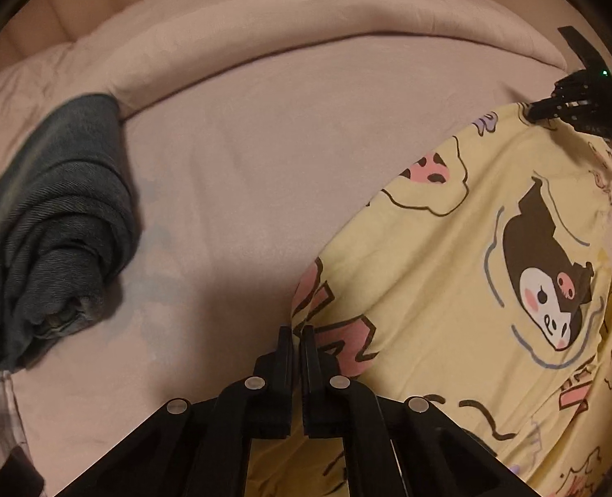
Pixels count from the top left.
Input: Do you see a pink bed sheet anywhere? (Y/N)
Output: Y
